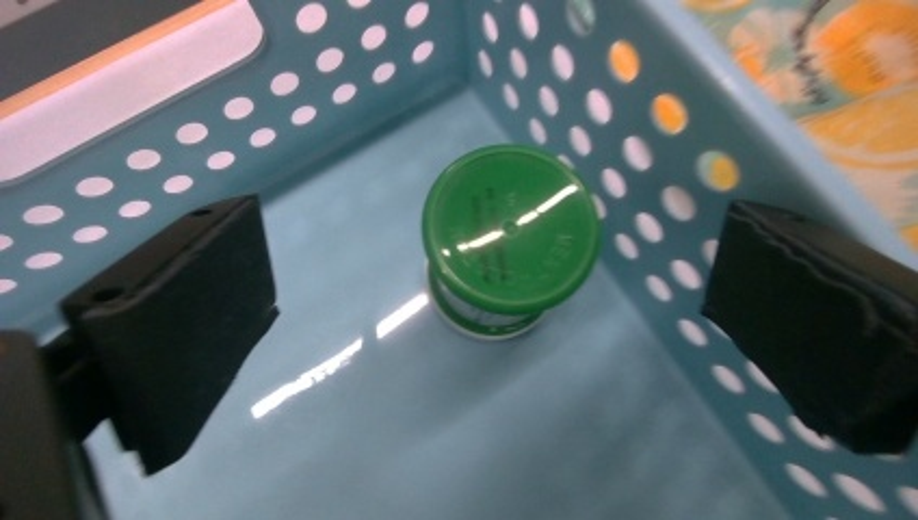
* **the green cap at pixel column 512, row 222 grip opening:** 3.8 centimetres.
* **the green cap at pixel column 512, row 222 depth:** 10.3 centimetres.
